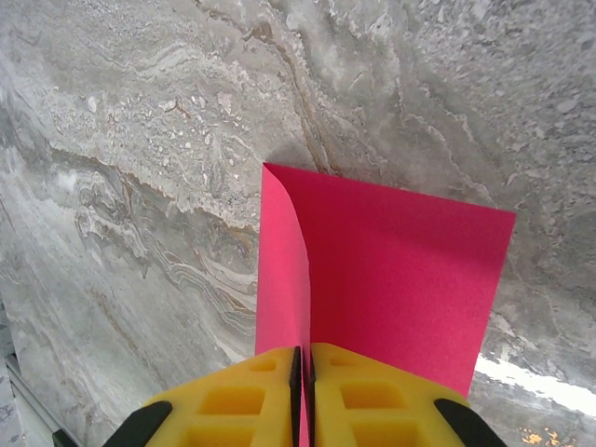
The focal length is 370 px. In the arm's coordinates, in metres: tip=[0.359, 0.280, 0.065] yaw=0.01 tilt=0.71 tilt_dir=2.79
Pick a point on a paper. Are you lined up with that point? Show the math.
Paper: pixel (379, 272)
Going straight down, the gripper lands at: (384, 300)
Error right in the picture ~ -0.002 m
Error up in the picture ~ 0.010 m
Picture right, in the arm's axes = (cos(yaw), sin(yaw)) = (cos(0.01), sin(0.01)) = (1.000, 0.010)
Picture up, in the arm's axes = (-sin(yaw), cos(yaw)) = (-0.010, 1.000)
Move = error right * picture right + error up * picture up = -0.002 * (1.000, 0.010) + 0.010 * (-0.010, 1.000) = (-0.002, 0.010) m
Target = tip + move = (0.359, 0.280) + (-0.002, 0.010) = (0.357, 0.290) m
Distance to move = sqrt((-0.002)**2 + 0.010**2) = 0.010 m
Lined up (within 0.02 m)? 0.010 < 0.02, so yes
